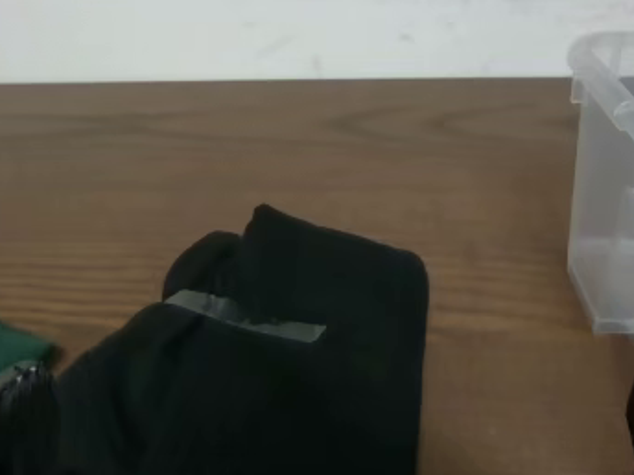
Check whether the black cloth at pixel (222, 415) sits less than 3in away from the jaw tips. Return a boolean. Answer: false
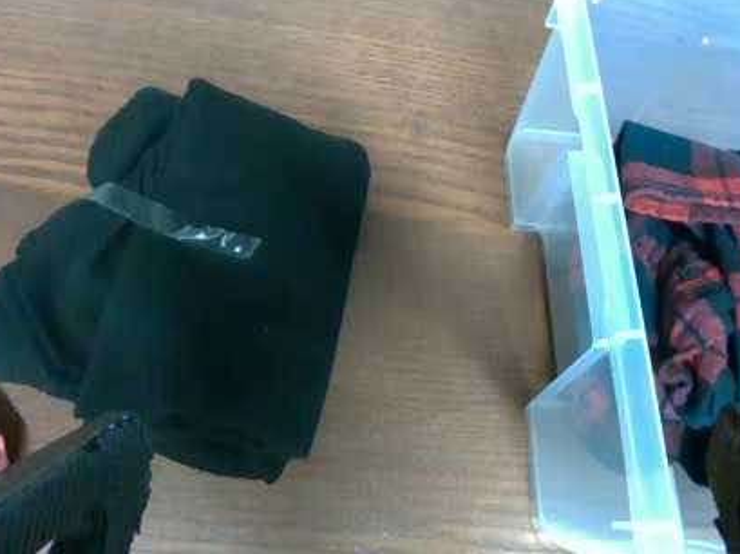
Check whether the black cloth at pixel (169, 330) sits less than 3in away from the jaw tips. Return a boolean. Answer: false
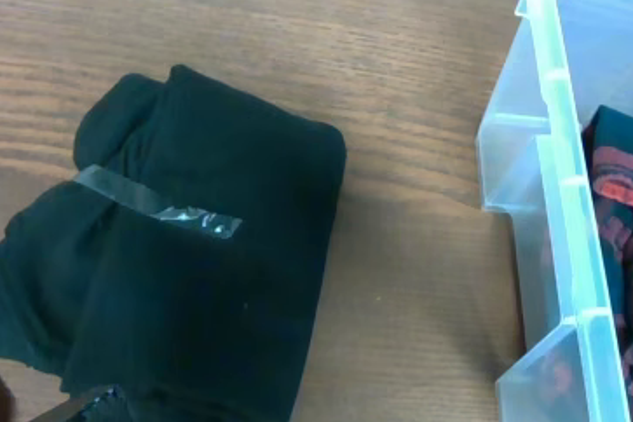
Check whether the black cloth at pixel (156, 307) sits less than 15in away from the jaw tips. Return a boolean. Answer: true
